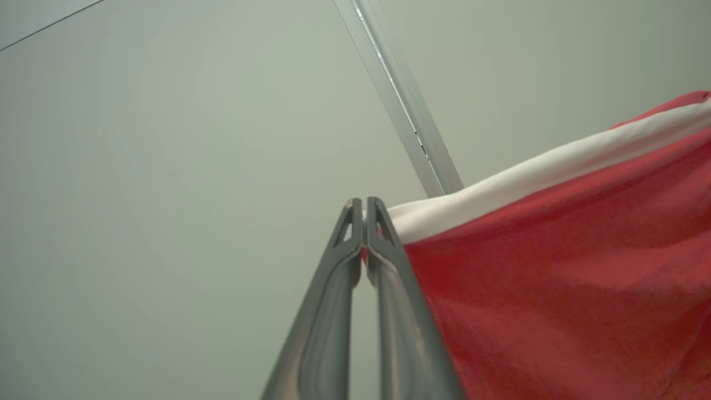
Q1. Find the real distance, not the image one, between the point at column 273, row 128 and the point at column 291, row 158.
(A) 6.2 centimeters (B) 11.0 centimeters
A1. (A)

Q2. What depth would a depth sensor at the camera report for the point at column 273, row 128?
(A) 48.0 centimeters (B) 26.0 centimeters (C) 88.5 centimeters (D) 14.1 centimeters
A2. (A)

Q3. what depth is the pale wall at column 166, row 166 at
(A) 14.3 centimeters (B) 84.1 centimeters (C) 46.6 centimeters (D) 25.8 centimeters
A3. (C)

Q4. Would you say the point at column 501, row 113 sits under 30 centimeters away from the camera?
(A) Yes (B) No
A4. (B)

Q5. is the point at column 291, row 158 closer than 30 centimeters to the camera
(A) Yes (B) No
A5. (B)

